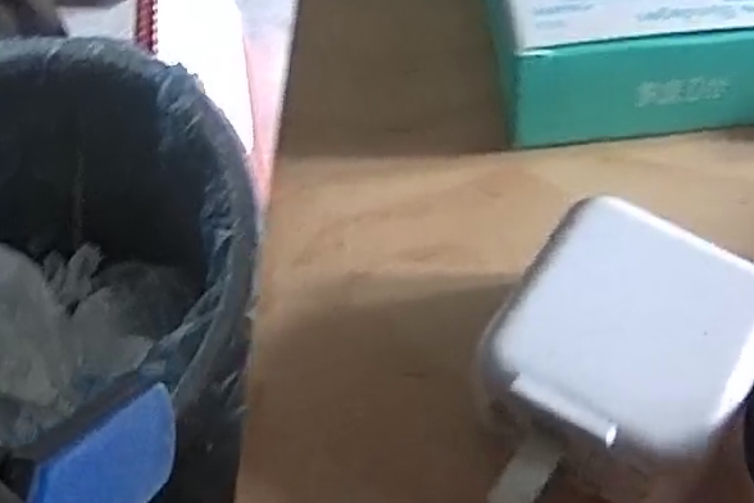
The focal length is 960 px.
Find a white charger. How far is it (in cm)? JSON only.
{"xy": [632, 338], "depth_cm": 14.4}
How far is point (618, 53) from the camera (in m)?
0.181
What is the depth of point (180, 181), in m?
0.391
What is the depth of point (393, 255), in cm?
18.7
